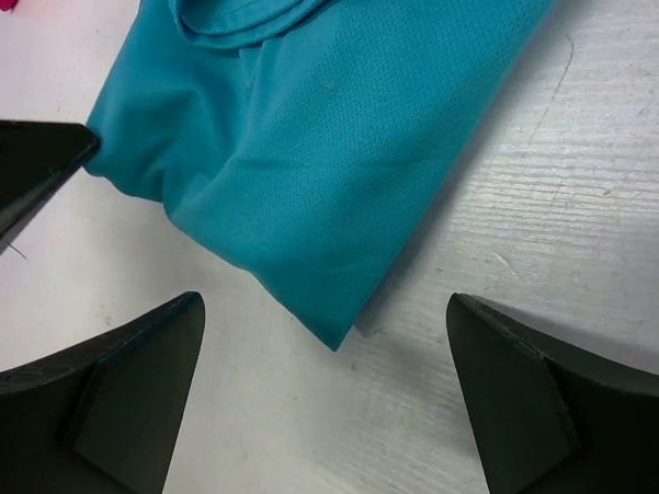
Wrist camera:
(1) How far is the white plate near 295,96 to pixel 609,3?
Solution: No white plate in view
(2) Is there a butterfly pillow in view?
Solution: No
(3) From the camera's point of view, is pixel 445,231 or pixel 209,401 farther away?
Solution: Pixel 209,401
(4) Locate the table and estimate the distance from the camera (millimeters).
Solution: 590,146, 128 mm
